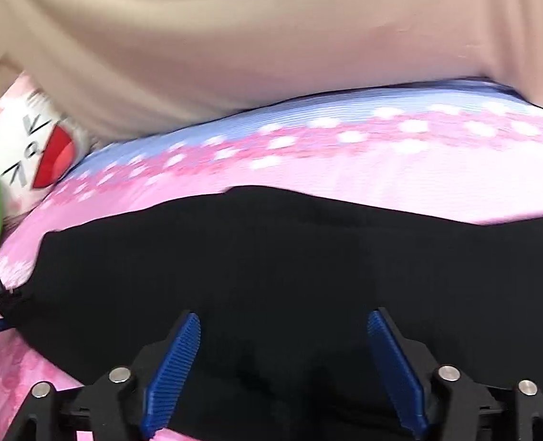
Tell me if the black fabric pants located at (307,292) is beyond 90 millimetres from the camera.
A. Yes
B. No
A

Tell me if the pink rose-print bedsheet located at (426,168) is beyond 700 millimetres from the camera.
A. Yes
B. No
B

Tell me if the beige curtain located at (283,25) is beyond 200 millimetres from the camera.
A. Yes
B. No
A

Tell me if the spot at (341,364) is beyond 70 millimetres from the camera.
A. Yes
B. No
A

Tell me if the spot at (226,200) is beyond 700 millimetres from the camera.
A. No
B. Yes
A

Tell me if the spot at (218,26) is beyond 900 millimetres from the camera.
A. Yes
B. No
B

